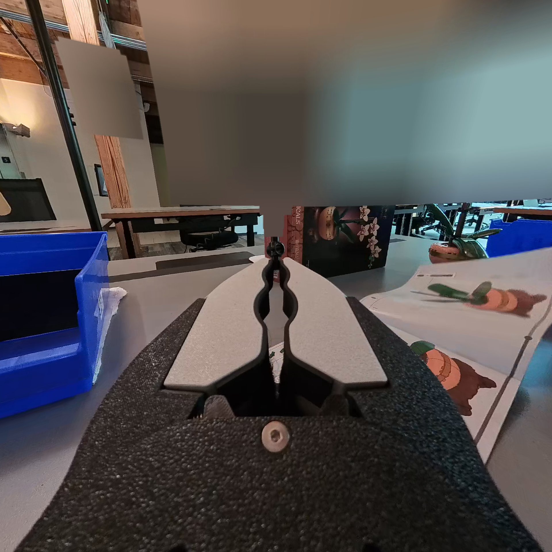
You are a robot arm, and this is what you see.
<question>Estimate the distance from the camera to the point at (216, 304).</question>
<answer>Around 0.1 metres.</answer>
<question>Is the point at (546, 380) in excess of 0.1 metres from the lens?</question>
<answer>Yes.</answer>
<question>How much distance separates the camera from the point at (36, 167)?</question>
<answer>Around 4.9 metres.</answer>
<question>Could you work out the distance between the point at (81, 160) and the point at (152, 229)?</question>
<answer>Around 0.5 metres.</answer>
<question>Depth-wise, the point at (81, 160) or the point at (240, 362): which comes first?</question>
<answer>The point at (240, 362).</answer>
<question>If I'm looking through this camera, how far away is the point at (152, 229)?</question>
<answer>Around 1.6 metres.</answer>
